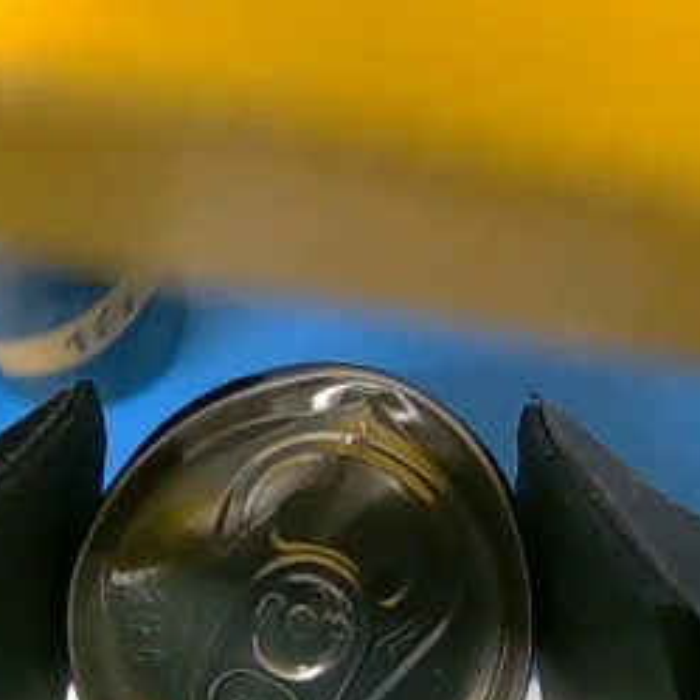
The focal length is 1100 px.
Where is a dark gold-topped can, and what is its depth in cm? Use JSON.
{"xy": [302, 597], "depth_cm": 12.5}
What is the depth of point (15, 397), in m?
0.285
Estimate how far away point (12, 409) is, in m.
0.284
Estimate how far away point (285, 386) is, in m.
0.125
